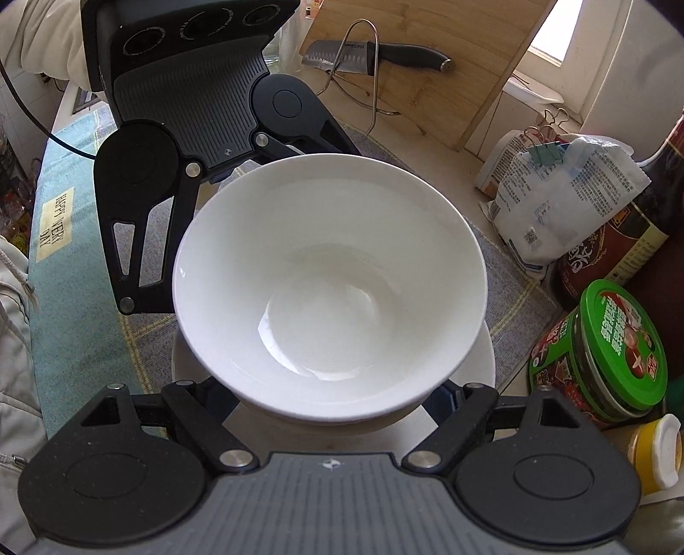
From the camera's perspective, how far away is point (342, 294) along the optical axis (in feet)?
0.464

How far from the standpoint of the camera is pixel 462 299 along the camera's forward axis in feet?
0.337

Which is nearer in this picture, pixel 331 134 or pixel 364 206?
pixel 364 206

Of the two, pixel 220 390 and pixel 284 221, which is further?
pixel 284 221

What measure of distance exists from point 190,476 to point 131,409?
36 millimetres

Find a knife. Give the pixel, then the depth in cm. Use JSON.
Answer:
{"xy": [385, 54], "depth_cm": 28.3}

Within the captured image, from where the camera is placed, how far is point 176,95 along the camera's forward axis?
0.389ft

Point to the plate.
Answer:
(483, 363)

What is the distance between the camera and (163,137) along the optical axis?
12.0cm

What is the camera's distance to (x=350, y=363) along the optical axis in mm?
126

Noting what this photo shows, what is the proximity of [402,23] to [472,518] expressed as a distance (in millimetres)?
434

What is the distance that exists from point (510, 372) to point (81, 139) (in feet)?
2.158

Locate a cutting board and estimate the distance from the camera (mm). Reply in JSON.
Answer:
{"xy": [456, 92], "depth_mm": 253}

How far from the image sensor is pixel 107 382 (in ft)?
0.596

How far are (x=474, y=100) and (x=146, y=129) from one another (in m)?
0.278

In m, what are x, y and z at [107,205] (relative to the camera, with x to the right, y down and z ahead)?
(-0.100, -0.039, 0.112)

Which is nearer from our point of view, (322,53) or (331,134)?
(331,134)

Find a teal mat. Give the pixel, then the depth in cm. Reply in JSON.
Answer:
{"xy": [81, 273], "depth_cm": 22.8}

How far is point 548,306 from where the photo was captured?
24.2 cm

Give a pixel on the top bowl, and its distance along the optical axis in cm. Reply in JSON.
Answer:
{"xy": [329, 282], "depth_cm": 14.4}

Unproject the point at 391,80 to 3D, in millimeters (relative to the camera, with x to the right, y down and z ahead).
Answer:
(71, -248, 306)

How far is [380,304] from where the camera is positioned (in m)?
0.138
